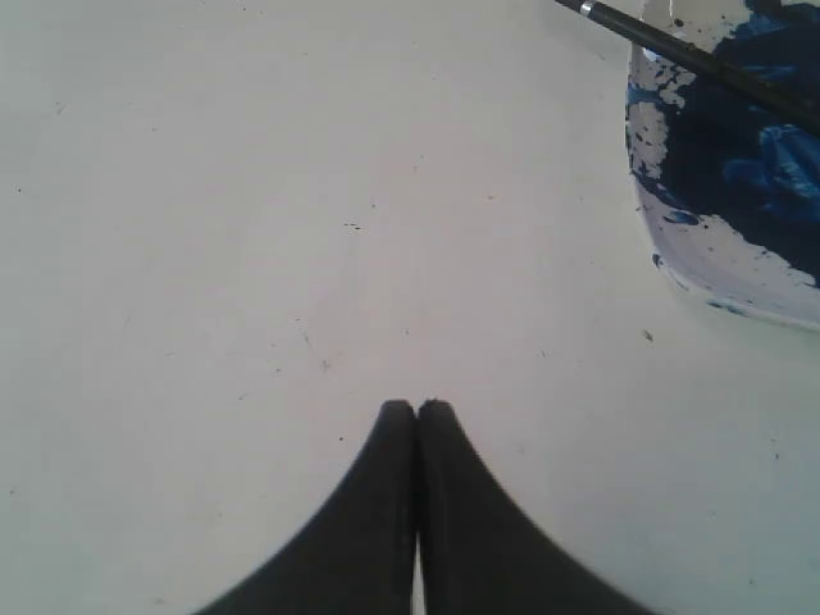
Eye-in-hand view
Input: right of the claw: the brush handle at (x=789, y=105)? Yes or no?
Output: Yes
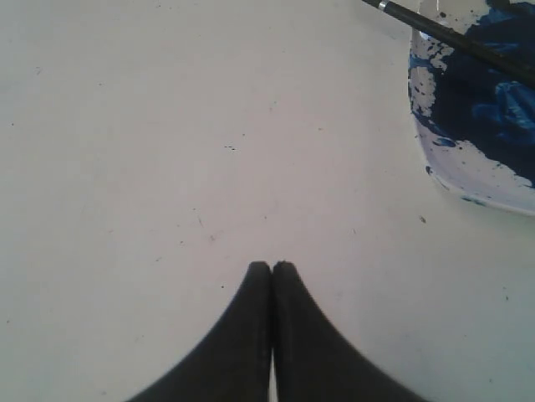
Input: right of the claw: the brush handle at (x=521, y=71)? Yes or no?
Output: Yes
